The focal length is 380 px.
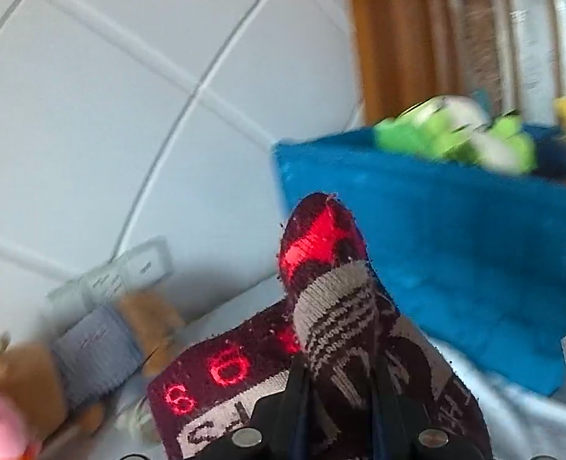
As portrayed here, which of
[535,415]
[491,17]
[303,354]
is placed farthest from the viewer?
[491,17]

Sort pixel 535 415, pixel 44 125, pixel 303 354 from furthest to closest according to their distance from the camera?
pixel 44 125 → pixel 535 415 → pixel 303 354

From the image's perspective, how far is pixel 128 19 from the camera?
0.578 metres

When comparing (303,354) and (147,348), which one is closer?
(303,354)

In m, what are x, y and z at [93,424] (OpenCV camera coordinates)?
(-0.312, 0.291, 0.480)

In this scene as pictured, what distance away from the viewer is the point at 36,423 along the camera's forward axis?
1.328 ft

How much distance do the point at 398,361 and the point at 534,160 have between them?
1.235 feet

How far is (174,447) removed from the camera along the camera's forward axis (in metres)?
0.111

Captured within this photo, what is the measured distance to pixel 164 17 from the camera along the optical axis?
2.045 ft

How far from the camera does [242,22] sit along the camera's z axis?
0.730m

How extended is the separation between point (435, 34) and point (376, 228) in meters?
0.805

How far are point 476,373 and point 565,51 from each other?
1.507 m

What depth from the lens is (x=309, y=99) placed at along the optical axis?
89.0 cm

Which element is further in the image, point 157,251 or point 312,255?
point 157,251

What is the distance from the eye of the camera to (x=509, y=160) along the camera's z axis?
370 mm

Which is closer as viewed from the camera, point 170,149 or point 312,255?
point 312,255

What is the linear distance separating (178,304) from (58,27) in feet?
1.972

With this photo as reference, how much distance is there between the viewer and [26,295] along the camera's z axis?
1.798ft

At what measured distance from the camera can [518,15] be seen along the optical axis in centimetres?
120.3

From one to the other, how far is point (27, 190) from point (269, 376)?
0.613 meters

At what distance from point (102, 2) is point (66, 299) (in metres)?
0.539

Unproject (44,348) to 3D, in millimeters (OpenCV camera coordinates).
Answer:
(-397, 175, 500)

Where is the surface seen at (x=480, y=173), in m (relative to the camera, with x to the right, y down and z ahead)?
(0.191, -0.060, 0.329)
